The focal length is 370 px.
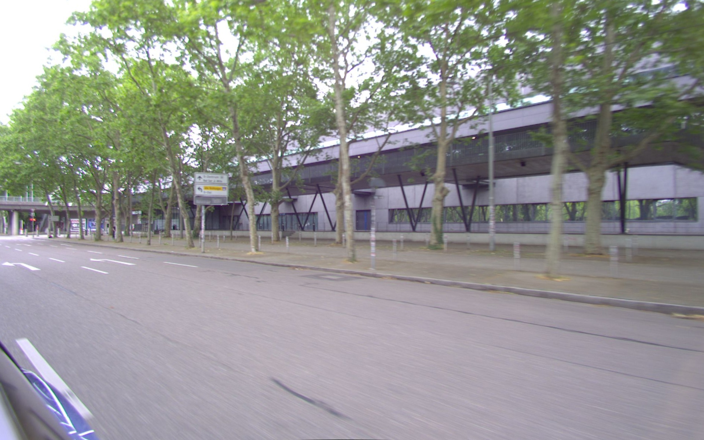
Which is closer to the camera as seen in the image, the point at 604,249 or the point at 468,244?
the point at 604,249

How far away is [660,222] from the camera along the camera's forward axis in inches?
1098

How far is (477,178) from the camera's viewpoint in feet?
102

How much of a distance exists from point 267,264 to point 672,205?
30.5 m

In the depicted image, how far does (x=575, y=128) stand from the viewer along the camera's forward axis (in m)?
16.3

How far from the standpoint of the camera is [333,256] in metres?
18.5

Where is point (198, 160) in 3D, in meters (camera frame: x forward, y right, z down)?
(42.63, -17.27, -6.60)

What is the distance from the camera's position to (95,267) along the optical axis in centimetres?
1430

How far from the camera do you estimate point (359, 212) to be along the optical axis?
4801cm

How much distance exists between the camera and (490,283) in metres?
9.95

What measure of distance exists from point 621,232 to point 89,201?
78.4 m

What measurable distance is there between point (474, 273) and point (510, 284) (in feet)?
6.56

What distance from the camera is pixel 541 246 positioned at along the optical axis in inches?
874

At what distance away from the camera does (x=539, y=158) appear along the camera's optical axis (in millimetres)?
23435

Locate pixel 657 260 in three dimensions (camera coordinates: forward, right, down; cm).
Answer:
(1368, 1164, 153)

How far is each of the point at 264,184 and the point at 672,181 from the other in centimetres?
3644

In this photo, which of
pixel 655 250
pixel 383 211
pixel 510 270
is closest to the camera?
pixel 510 270

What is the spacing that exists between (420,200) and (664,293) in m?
33.8

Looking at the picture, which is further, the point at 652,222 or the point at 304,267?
the point at 652,222

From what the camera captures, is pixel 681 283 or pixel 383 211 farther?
pixel 383 211

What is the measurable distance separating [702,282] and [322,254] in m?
14.7

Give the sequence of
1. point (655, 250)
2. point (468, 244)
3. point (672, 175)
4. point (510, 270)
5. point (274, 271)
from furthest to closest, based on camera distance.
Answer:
1. point (672, 175)
2. point (468, 244)
3. point (655, 250)
4. point (274, 271)
5. point (510, 270)

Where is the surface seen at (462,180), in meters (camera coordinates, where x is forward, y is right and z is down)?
(33.24, 10.50, -3.40)
